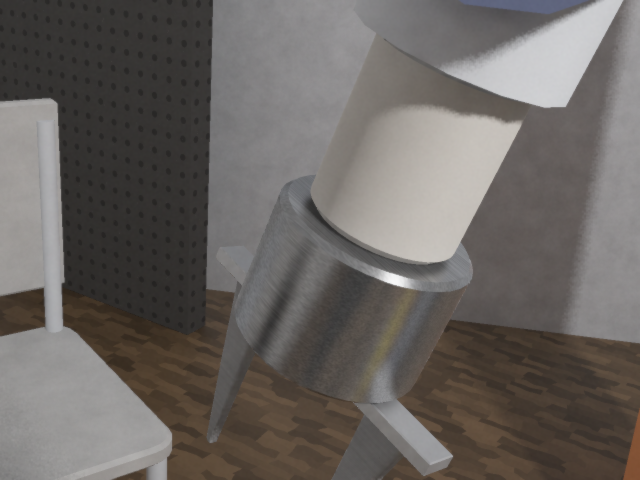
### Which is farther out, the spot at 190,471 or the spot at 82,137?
The spot at 82,137 is the more distant one.

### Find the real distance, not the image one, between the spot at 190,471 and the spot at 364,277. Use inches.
Around 67.1 inches, point to point.

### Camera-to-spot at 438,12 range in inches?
Close to 9.4 inches.

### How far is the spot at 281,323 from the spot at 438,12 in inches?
Straight line: 4.4 inches.

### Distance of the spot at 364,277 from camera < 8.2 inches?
no

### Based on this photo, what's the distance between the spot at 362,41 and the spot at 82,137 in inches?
About 33.0 inches.

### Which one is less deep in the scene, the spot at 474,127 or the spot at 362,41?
The spot at 474,127 is nearer the lens.

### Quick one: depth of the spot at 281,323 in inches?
11.3 inches, roughly.

